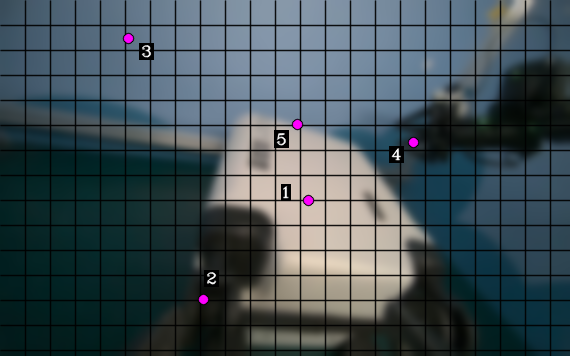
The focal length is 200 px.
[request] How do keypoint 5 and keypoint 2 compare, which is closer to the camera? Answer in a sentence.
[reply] Comparing how far keypoint 5 and keypoint 2 are from the camera, the nearer is keypoint 2.
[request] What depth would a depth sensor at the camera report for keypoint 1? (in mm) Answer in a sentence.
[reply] The range from the camera to keypoint 1 is 238 mm.
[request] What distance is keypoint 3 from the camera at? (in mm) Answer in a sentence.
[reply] Relative to the camera, keypoint 3 sits at a depth of 400 mm.
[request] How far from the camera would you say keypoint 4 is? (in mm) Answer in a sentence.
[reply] Looking through the camera, keypoint 4 is about 419 mm away.
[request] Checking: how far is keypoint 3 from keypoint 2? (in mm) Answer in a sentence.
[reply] The actual distance between keypoint 3 and keypoint 2 is close to 502 mm.
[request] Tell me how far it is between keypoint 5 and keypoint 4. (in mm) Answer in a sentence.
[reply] The distance of keypoint 5 from keypoint 4 is about 326 mm.
